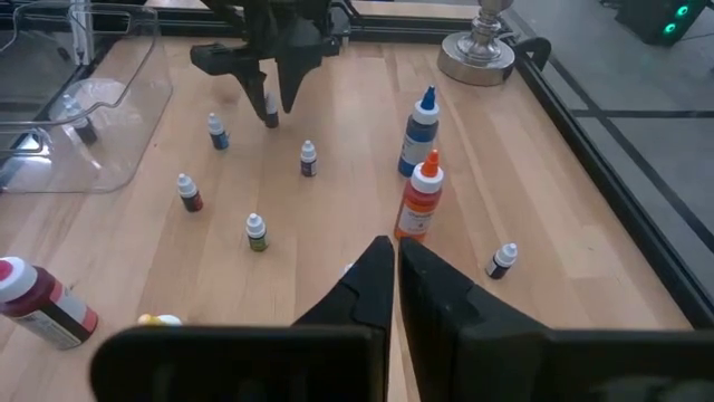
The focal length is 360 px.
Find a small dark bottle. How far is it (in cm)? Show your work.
Pixel: (190, 193)
Endpoints: (180, 174), (197, 211)
Size in the image = sqrt((197 - 180)^2 + (211 - 174)^2) = 41 px
Actual size: about 4.5 cm
Depth = focal length * actual size / size in the image = 360 * 4.5 / 41 = 39.5 cm
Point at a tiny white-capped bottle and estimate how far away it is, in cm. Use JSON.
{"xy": [502, 262], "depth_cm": 35.0}
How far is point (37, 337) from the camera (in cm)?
30.2
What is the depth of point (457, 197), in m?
0.440
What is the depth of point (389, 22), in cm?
70.1
